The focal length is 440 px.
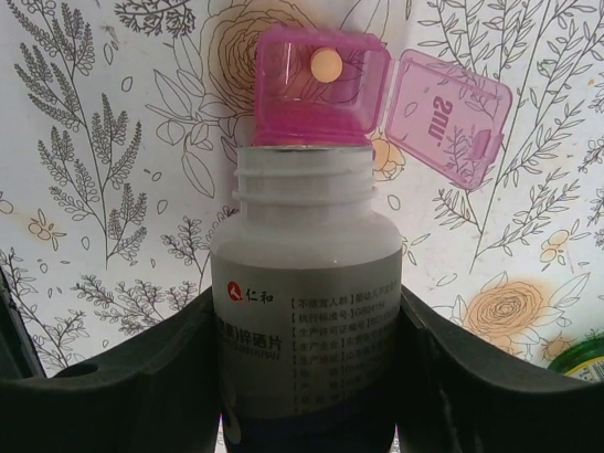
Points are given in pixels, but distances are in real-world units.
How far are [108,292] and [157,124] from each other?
85 mm

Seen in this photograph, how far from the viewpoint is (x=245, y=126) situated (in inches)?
6.12

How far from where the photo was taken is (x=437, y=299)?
0.21 metres

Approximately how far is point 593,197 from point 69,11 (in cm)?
21.1

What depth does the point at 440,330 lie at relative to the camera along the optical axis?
3.75 inches

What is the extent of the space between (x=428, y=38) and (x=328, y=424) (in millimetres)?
122

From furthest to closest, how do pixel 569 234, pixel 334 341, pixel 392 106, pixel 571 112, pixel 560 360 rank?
pixel 560 360 → pixel 569 234 → pixel 571 112 → pixel 392 106 → pixel 334 341

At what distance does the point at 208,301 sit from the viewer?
120 millimetres

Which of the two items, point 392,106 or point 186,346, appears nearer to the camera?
point 186,346

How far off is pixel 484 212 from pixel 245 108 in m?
0.11

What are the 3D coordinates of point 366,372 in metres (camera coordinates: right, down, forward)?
(0.015, 0.035, 0.102)

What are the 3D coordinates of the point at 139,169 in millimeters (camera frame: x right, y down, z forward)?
(-60, -21, 161)

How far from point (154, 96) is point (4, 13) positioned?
46 mm

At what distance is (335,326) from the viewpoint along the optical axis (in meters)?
0.10

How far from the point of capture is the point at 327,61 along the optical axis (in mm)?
136

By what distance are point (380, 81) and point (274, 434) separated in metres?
0.10

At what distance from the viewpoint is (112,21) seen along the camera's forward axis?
13.3cm

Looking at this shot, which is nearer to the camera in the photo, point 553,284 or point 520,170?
point 520,170

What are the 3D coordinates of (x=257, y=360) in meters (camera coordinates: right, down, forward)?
(-0.010, 0.031, 0.099)

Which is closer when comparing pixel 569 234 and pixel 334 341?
pixel 334 341

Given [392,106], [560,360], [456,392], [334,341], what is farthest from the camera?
[560,360]

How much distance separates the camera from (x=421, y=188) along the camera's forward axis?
176mm

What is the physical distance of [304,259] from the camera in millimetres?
92
